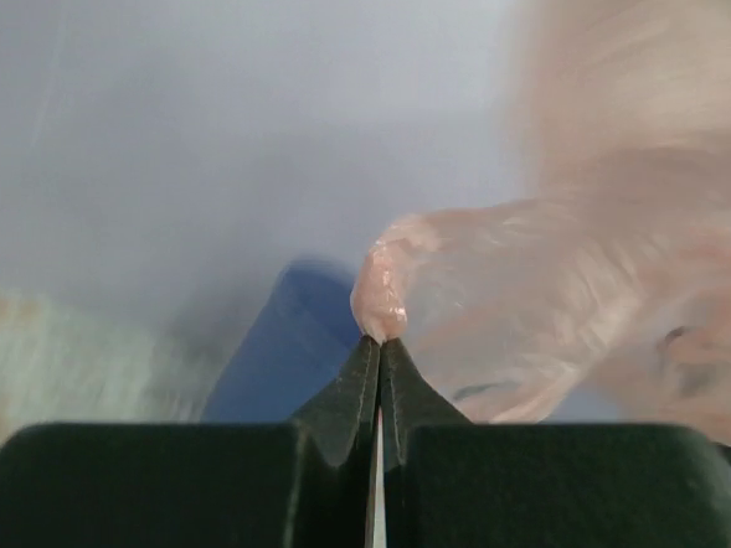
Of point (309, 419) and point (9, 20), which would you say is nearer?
point (309, 419)

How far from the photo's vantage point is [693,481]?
31 mm

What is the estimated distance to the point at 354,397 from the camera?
97mm

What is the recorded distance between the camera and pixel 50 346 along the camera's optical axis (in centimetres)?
72.6

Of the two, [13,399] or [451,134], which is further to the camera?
[451,134]

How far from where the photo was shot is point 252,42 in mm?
677

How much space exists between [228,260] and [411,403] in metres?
0.80

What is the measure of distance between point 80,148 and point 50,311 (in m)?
0.24

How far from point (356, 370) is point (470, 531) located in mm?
84

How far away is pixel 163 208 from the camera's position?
776 millimetres

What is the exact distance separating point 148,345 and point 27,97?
37.9 cm

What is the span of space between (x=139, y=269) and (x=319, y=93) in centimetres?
37.8

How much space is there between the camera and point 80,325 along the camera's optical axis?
2.573 ft

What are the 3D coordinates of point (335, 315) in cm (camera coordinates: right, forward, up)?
(-4.5, 83.7, -6.5)

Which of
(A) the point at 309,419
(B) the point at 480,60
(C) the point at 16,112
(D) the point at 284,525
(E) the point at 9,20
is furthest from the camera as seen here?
(B) the point at 480,60

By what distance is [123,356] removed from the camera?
31.03 inches

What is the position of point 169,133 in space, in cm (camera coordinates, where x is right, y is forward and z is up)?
(-25.9, 71.6, 18.6)

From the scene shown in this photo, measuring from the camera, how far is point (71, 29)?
0.62m

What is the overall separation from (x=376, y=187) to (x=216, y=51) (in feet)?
1.02

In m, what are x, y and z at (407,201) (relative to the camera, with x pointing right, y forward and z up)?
(0.072, 0.893, 0.121)

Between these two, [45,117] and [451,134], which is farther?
[451,134]

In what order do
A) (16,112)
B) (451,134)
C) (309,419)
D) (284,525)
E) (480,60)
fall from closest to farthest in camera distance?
(284,525)
(309,419)
(16,112)
(480,60)
(451,134)

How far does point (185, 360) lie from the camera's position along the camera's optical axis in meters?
0.86
